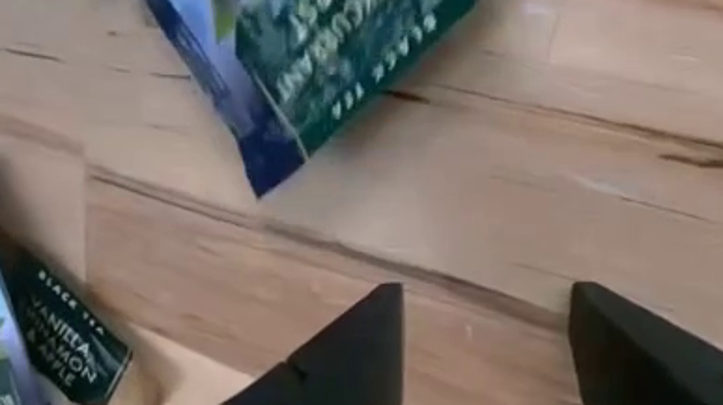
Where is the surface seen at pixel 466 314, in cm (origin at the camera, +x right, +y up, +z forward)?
(2.1, -2.2, 11.7)

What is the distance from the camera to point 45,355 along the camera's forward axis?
0.17 meters

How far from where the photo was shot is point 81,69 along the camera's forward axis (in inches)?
5.69

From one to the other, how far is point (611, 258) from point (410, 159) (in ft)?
0.13

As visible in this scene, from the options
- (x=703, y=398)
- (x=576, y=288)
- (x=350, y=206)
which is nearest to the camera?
(x=703, y=398)

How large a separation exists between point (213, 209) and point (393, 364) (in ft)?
0.21

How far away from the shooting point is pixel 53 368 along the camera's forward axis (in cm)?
17.1

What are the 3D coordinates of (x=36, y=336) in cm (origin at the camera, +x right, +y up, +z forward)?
(-8.6, -3.6, 17.2)

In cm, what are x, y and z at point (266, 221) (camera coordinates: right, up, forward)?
(-2.0, -0.4, 13.3)

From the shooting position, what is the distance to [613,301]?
9.1cm

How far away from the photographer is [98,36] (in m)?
0.14

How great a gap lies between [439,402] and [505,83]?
0.07m

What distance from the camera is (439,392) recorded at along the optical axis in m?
0.12

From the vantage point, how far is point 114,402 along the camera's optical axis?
0.17 metres

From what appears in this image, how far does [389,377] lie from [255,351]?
6.5 centimetres

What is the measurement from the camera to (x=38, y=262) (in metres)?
0.17

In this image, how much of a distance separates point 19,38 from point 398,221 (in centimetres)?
10.1

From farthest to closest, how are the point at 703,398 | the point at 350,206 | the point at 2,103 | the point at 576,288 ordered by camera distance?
the point at 2,103, the point at 350,206, the point at 576,288, the point at 703,398

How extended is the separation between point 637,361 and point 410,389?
0.206 ft

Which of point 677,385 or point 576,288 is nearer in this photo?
point 677,385

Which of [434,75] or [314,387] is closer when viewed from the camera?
[314,387]

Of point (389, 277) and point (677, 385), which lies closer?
point (677, 385)

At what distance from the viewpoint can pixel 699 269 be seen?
9.4 cm
